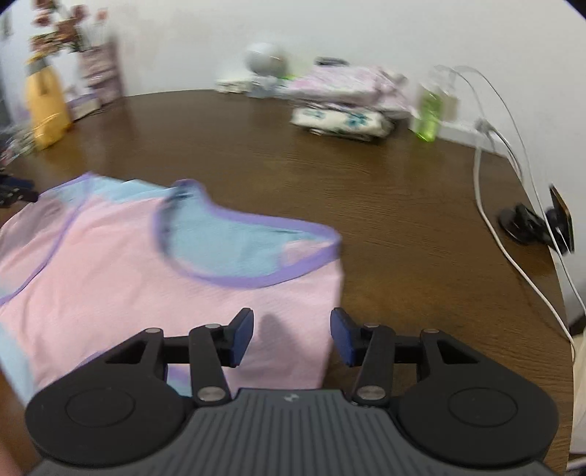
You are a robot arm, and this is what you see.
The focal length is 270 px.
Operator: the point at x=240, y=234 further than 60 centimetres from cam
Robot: No.
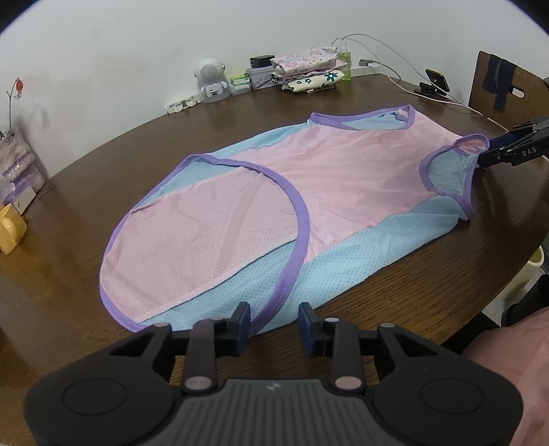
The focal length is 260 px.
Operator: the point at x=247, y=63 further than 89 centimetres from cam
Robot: No.
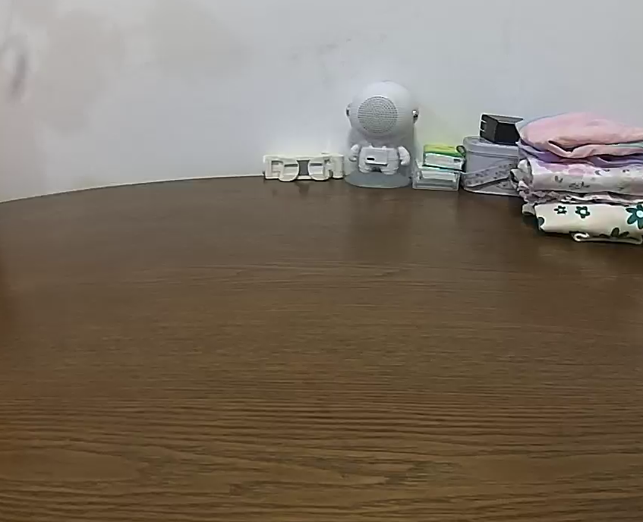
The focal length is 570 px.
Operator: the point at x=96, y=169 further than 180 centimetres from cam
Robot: No.
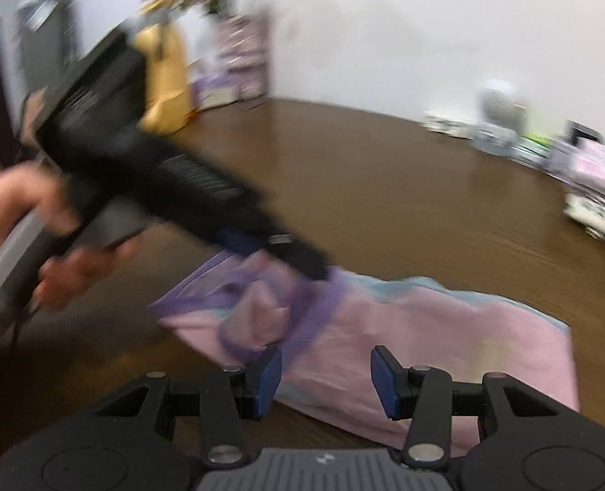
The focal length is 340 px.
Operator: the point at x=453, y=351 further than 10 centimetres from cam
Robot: Yes.
